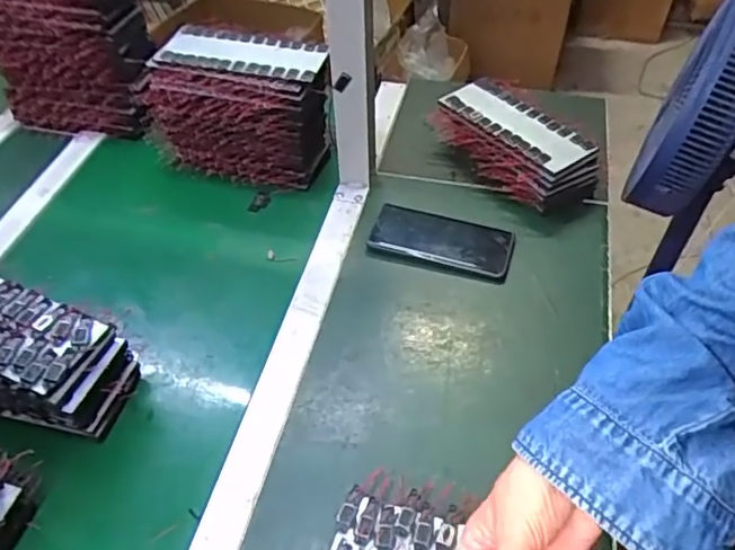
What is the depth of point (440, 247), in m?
0.737
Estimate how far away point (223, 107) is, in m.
0.756
